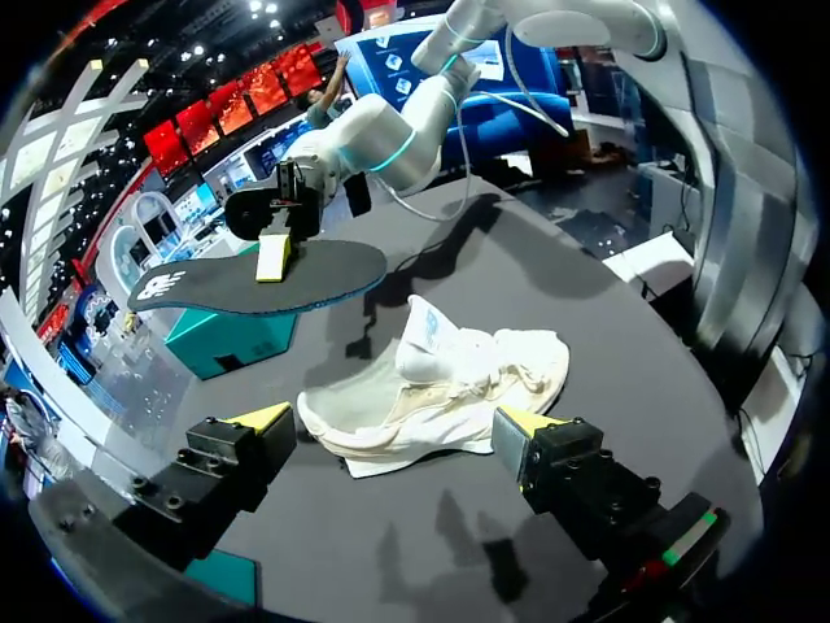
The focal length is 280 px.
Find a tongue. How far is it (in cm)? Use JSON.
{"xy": [422, 360], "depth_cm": 20.2}
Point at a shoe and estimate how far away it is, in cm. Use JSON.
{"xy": [431, 395], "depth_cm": 22.0}
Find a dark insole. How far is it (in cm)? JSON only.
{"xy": [330, 271], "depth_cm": 20.6}
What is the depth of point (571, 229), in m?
1.754
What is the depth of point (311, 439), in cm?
33.6
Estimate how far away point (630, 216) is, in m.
1.602
